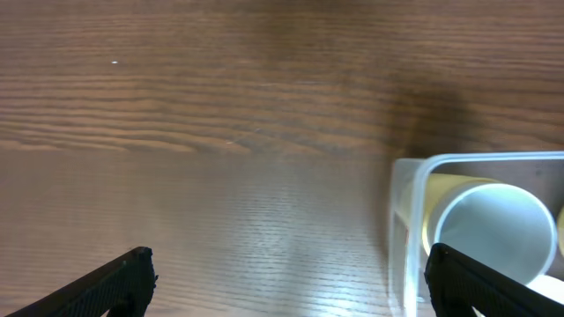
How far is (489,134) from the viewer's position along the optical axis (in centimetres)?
28.3

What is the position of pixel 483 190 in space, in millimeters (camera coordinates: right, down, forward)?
(145, 23, 207)

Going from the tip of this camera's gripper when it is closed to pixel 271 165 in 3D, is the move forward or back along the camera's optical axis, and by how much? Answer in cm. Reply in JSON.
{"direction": "forward", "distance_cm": 20.6}

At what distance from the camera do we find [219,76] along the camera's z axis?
0.296m

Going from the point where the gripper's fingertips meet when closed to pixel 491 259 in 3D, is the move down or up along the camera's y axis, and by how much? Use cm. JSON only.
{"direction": "down", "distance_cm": 4.1}

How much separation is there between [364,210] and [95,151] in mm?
299

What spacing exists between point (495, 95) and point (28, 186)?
0.511 metres

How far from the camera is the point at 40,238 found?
328 mm

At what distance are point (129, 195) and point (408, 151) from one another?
0.992ft

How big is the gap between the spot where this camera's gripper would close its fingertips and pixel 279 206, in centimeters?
21.1

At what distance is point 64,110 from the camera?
1.024 feet

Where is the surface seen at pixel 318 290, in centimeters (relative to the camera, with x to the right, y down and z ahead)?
(3.7, 14.3, 31.1)

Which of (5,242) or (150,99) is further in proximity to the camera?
(5,242)

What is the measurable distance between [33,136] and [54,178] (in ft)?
0.168

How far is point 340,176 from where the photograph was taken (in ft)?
0.977

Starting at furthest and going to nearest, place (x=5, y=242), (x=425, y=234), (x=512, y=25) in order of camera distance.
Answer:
(x=5, y=242)
(x=512, y=25)
(x=425, y=234)

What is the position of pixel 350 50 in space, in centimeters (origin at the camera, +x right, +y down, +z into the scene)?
(6.6, -10.8, 28.5)

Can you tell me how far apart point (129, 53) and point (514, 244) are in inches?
15.17

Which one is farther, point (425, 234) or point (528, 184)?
point (528, 184)

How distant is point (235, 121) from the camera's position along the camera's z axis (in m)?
0.300

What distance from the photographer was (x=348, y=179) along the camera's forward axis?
0.297 metres

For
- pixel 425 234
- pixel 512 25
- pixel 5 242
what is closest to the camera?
pixel 425 234

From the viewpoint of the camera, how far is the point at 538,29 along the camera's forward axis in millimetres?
271

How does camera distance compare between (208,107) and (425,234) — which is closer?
(425,234)

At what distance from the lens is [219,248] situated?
31.4cm

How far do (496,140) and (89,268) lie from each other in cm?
46.3

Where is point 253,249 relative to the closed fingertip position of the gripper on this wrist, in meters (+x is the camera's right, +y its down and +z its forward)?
(-0.033, 0.065, 0.216)
